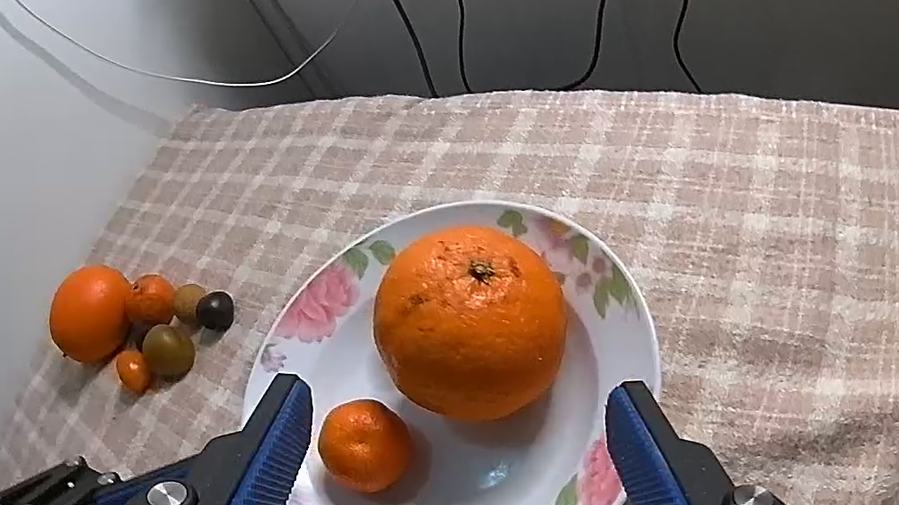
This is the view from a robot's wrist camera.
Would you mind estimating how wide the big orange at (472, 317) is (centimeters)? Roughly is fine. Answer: 7 cm
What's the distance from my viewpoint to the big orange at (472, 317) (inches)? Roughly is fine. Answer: 7 in
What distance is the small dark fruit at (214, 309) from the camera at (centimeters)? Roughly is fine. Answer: 31 cm
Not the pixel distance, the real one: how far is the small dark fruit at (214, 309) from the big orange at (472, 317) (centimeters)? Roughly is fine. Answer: 20 cm
